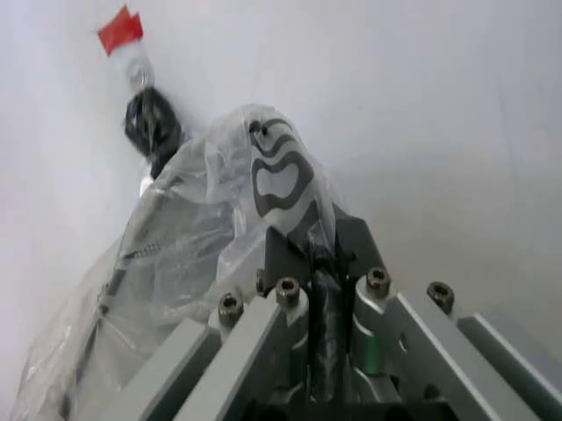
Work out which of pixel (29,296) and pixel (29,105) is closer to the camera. pixel (29,105)
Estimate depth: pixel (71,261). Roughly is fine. 44 cm
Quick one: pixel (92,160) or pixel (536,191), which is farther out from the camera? pixel (92,160)
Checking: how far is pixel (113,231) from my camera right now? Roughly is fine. 42 cm
